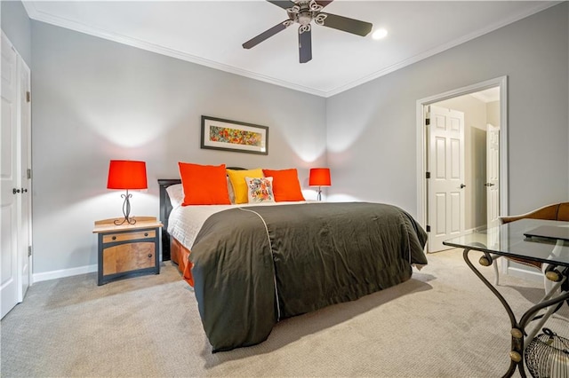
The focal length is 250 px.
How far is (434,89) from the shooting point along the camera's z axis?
10.7 feet

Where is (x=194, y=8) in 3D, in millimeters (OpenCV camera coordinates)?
(-874, -1753, 2439)

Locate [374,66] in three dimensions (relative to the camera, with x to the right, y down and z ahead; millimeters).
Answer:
(1319, -1799, 3680)

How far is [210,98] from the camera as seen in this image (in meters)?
3.52

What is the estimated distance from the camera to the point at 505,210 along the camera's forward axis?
2.61m

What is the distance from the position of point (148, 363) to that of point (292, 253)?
964 millimetres

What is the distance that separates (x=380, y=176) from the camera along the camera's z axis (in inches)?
153

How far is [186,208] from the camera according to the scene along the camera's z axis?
258 centimetres

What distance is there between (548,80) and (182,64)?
398cm

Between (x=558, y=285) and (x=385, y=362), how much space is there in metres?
0.93

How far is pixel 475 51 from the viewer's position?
9.44 feet

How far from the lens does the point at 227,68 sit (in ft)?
11.9

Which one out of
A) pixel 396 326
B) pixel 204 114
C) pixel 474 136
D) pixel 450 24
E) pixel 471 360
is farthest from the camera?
pixel 474 136

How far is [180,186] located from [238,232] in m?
1.86

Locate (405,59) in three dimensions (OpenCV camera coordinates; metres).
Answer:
(1.67, -1.79, 3.47)

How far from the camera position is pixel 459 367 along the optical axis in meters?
1.28

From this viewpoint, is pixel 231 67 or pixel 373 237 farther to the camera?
pixel 231 67

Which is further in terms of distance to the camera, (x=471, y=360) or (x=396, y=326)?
(x=396, y=326)

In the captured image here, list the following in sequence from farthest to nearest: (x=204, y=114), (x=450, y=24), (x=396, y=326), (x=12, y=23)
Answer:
(x=204, y=114) → (x=450, y=24) → (x=12, y=23) → (x=396, y=326)

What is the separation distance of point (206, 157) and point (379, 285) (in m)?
2.65

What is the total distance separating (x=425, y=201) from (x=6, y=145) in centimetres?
430

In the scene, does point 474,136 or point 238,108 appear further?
point 474,136

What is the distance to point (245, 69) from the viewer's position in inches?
148
